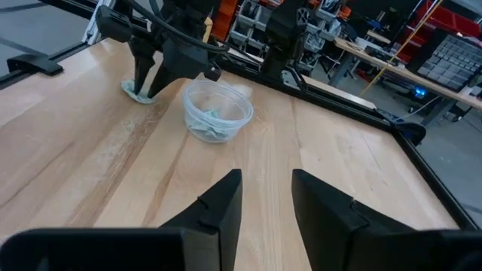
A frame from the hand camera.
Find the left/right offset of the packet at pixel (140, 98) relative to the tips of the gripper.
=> Left: 170mm.
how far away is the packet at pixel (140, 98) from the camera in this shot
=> 376mm.
